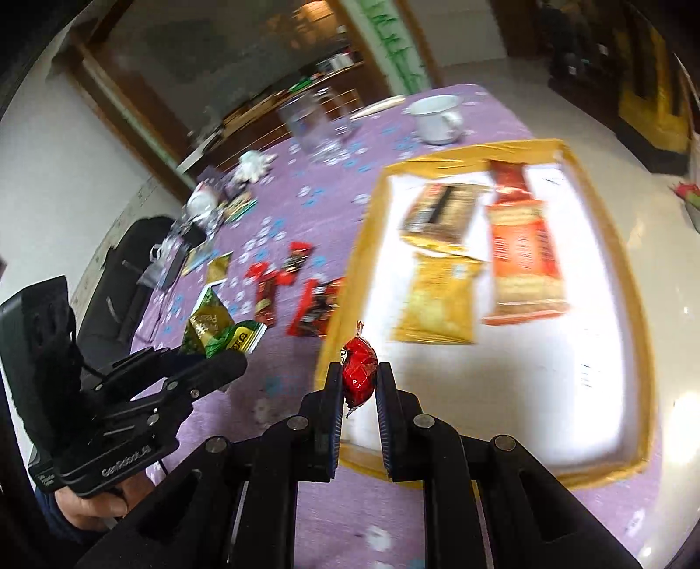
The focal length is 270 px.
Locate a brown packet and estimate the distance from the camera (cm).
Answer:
[442,210], 25.4 cm

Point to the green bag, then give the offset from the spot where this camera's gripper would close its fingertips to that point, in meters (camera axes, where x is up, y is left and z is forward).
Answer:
(218, 332), offset (0.018, 0.082, 0.014)

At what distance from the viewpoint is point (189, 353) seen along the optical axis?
6.05 inches

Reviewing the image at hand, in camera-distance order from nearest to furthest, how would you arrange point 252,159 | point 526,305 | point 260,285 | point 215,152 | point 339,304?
point 526,305
point 339,304
point 260,285
point 252,159
point 215,152

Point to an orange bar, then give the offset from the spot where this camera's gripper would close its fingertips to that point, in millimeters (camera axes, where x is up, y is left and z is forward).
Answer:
(523, 267), offset (63, -129, 51)

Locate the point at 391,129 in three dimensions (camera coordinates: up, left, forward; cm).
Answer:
(34.2, -6.9, 45.5)

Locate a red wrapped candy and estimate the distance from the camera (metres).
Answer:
(359,370), 0.114 metres

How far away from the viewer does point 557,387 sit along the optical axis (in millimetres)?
142

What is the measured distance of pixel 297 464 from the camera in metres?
0.067

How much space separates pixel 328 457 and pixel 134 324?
58.84 inches

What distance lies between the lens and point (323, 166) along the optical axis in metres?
0.486

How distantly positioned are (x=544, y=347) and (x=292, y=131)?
1.788 ft

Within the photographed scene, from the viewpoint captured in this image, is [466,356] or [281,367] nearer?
[466,356]

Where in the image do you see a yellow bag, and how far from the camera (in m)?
(437,298), 0.195 m

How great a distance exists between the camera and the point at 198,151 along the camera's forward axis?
3.803ft

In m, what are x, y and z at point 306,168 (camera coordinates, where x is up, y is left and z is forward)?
(0.281, 0.105, 0.514)

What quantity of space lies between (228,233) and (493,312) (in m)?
0.522

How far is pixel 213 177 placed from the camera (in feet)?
1.829

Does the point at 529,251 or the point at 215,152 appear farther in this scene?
the point at 215,152

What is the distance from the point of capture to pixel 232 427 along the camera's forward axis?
0.256 meters

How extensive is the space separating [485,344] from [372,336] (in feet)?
0.326

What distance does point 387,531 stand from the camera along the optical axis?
140 mm
